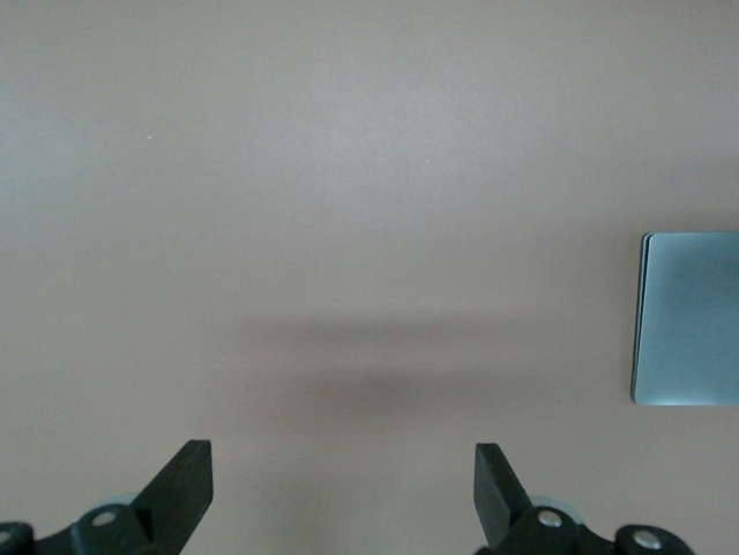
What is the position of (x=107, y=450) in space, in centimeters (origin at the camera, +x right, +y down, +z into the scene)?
(-34.9, 22.0, 58.3)

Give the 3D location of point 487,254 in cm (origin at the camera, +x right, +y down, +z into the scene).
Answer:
(13.5, -3.3, 52.8)

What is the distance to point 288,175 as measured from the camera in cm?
52.3

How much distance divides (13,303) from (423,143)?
545mm

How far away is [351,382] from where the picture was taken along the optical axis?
556 mm

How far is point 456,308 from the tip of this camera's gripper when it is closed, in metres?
0.391

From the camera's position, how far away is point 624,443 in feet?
1.817

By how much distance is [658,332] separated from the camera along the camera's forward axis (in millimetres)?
527

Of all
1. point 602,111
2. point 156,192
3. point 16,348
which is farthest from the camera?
point 16,348

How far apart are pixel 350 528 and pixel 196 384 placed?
10.85 inches

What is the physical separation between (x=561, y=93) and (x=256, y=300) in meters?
0.426

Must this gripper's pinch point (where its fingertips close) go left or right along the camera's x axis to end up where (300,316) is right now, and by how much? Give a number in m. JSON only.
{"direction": "left", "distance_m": 0.078}

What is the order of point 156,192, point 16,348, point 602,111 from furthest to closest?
point 16,348
point 156,192
point 602,111

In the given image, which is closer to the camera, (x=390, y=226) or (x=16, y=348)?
(x=390, y=226)

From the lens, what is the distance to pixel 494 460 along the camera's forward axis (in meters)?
0.133

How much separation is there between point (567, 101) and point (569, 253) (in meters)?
0.172

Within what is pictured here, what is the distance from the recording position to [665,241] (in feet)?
1.679

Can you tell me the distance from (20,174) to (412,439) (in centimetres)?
58.0

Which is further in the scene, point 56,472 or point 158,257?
point 56,472

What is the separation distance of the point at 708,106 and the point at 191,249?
0.616 metres

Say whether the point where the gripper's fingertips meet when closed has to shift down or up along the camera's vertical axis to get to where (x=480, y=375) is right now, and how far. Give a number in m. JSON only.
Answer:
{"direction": "down", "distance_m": 0.051}

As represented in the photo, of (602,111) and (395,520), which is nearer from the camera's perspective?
(602,111)

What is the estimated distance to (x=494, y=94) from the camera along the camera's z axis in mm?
501

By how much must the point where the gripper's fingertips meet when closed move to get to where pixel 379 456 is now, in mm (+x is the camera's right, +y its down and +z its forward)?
(18, 159, 405)

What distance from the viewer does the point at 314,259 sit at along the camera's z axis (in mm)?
536

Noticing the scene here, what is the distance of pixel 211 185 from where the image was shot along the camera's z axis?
528 mm

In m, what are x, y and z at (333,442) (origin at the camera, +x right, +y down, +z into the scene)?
(-0.051, 0.203, 0.569)
